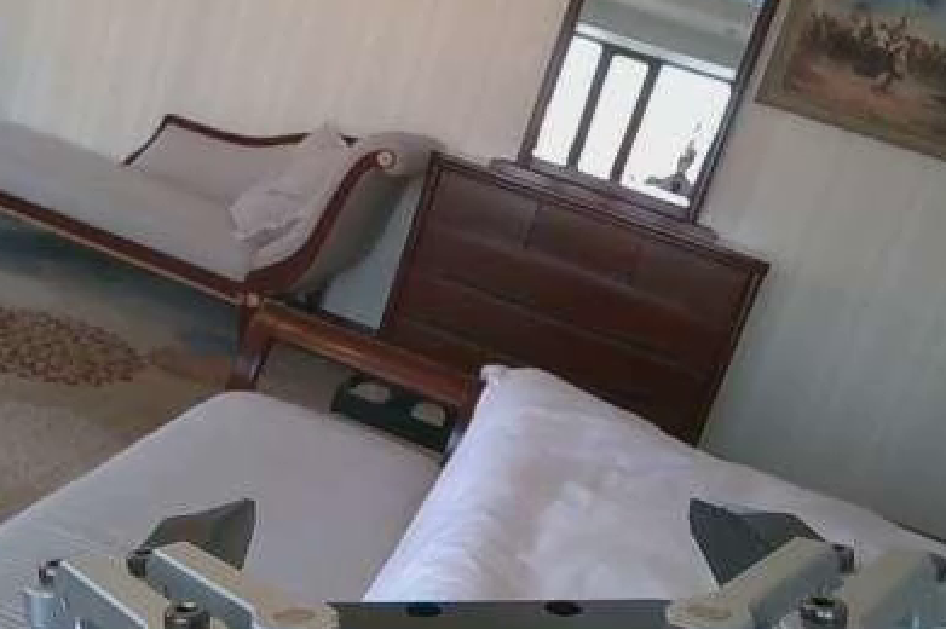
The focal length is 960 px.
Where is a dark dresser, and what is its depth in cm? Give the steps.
Pixel: (528, 269)
Edges: (410, 241), (734, 349)
Span in the image = sqrt((734 - 410)^2 + (349 - 241)^2) = 342 px
Physical span: about 113.0 cm
Distance = focal length * physical span / span in the image = 960 * 113.0 / 342 = 317.2 cm
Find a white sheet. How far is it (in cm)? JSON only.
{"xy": [560, 494], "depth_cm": 127.8}
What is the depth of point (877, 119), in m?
3.352
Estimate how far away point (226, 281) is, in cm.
315.9
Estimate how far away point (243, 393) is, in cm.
175.4
